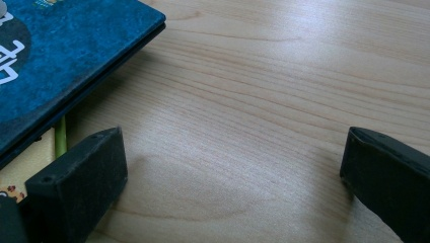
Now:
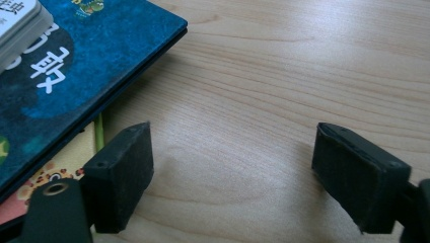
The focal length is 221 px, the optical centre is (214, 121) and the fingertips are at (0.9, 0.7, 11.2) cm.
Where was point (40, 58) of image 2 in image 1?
out of view
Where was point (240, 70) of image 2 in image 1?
[224, 70]
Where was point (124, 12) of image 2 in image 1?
[93, 3]
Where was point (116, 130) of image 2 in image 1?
[81, 136]
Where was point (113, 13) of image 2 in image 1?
[80, 4]
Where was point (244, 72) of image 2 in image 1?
[229, 73]
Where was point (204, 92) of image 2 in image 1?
[184, 94]
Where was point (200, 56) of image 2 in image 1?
[180, 54]
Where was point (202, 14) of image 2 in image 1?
[182, 10]
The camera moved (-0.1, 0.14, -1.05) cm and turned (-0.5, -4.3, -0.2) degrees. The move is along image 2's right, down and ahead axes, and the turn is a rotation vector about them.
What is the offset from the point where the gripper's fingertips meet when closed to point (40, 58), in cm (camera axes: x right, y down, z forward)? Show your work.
Same point in image 1: out of view, so can't triangulate
Depth ~ 10.7 cm
Right of the camera = (x - centre x) * depth / focal length = (40 - 214) * 10.7 / 221 = -8.4 cm
Down from the camera = (y - centre y) * depth / focal length = (58 - 121) * 10.7 / 221 = -3.1 cm
Offset = (right, down, depth) - fingertips = (-8.4, -3.1, 10.7) - (0.9, 0.7, 11.2) = (-9.3, -3.8, -0.5) cm
Is that point where the fingertips would close? no
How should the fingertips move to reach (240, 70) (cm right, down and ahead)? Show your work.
Same point in image 1: (224, 70)
Lens distortion: small
With the camera's turn undone = (224, 70) rotated by (0.5, 4.3, 0.2) degrees = (241, 68)
Shift in y = 68 - 70 = -2 px, too small to triangulate
Depth ~ 13.1 cm
Right of the camera = (x - centre x) * depth / focal length = (240 - 214) * 13.1 / 221 = 1.5 cm
Down from the camera = (y - centre y) * depth / focal length = (70 - 121) * 13.1 / 221 = -3.0 cm
Offset = (right, down, depth) - fingertips = (1.5, -3.0, 13.1) - (0.9, 0.7, 11.2) = (0.6, -3.7, 1.9) cm
Is that point where the fingertips would close? no
